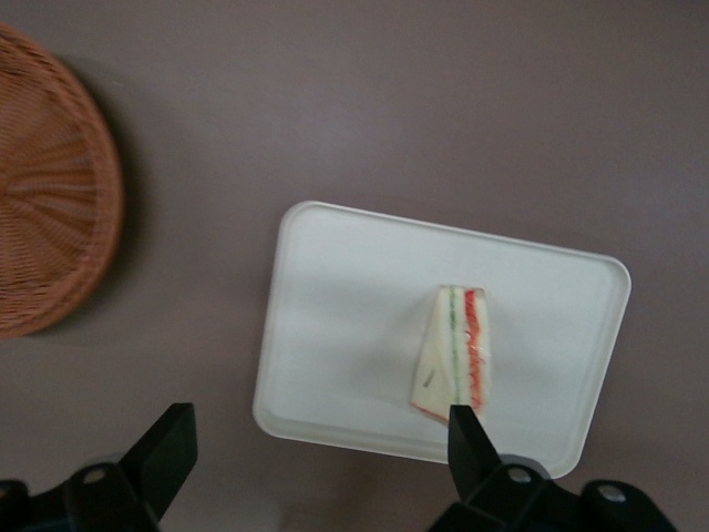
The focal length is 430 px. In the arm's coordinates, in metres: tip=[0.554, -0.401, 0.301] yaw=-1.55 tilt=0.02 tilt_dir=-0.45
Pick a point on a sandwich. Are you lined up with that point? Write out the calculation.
Sandwich: at (452, 353)
Going straight down, the gripper lands at: (341, 281)
Offset right in the picture ≈ 0.119 m
Offset up in the picture ≈ -0.081 m
Picture right, in the arm's axes = (cos(yaw), sin(yaw)) = (cos(-1.55), sin(-1.55)) = (0.021, -1.000)
Picture up, in the arm's axes = (-sin(yaw), cos(yaw)) = (1.000, 0.021)
Move = offset right · picture right + offset up · picture up = 0.119 · (0.021, -1.000) + (-0.081) · (1.000, 0.021) = (-0.079, -0.121) m
New position = tip + move = (0.554, -0.401) + (-0.079, -0.121) = (0.475, -0.522) m
Distance to move = √((-0.079)² + (-0.121)²) = 0.145 m
Lined up (within 0.02 m)? 0.145 ≥ 0.02, so no
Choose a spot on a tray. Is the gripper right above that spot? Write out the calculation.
Tray: at (334, 331)
Going straight down, the gripper lands at: (341, 281)
Offset right in the picture ≈ -0.009 m
Offset up in the picture ≈ -0.056 m
Picture right, in the arm's axes = (cos(yaw), sin(yaw)) = (cos(-1.55), sin(-1.55)) = (0.021, -1.000)
Picture up, in the arm's axes = (-sin(yaw), cos(yaw)) = (1.000, 0.021)
Move = offset right · picture right + offset up · picture up = -0.009 · (0.021, -1.000) + (-0.056) · (1.000, 0.021) = (-0.056, 0.008) m
New position = tip + move = (0.554, -0.401) + (-0.056, 0.008) = (0.498, -0.393) m
Distance to move = √((-0.056)² + 0.008²) = 0.057 m
Lined up (within 0.02 m)? 0.057 ≥ 0.02, so no
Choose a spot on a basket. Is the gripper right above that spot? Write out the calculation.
Basket: at (51, 200)
Going straight down, the gripper lands at: (341, 281)
Offset right in the picture ≈ -0.289 m
Offset up in the picture ≈ 0.088 m
Picture right, in the arm's axes = (cos(yaw), sin(yaw)) = (cos(-1.55), sin(-1.55)) = (0.021, -1.000)
Picture up, in the arm's axes = (-sin(yaw), cos(yaw)) = (1.000, 0.021)
Move = offset right · picture right + offset up · picture up = -0.289 · (0.021, -1.000) + 0.088 · (1.000, 0.021) = (0.082, 0.291) m
New position = tip + move = (0.554, -0.401) + (0.082, 0.291) = (0.636, -0.110) m
Distance to move = √(0.082² + 0.291²) = 0.302 m
Lined up (within 0.02 m)? 0.302 ≥ 0.02, so no
